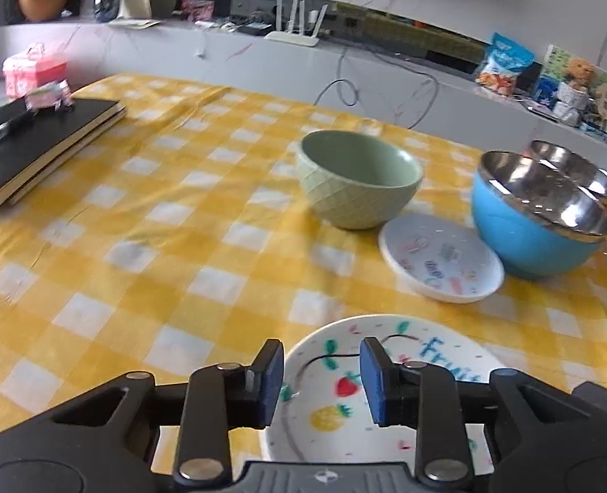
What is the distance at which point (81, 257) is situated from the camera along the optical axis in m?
0.247

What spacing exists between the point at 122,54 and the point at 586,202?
1795mm

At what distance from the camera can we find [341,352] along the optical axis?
21.2cm

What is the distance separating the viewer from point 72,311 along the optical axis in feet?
0.693

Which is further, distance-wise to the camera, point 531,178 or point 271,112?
point 271,112

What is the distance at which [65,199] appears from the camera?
0.959ft

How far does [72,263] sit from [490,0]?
69.33 inches

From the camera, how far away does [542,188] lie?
333 millimetres

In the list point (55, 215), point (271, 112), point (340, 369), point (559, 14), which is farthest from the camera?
point (559, 14)

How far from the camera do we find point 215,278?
254mm

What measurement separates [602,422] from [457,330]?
0.196 m

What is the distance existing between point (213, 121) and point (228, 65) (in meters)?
1.214

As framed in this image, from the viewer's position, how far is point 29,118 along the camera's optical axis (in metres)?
0.349

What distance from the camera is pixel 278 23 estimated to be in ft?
5.102

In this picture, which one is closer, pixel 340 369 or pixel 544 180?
pixel 340 369

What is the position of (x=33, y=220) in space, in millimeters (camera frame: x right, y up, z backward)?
(-203, 20, -265)

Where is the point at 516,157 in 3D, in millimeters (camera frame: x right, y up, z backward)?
(193, 82, -338)
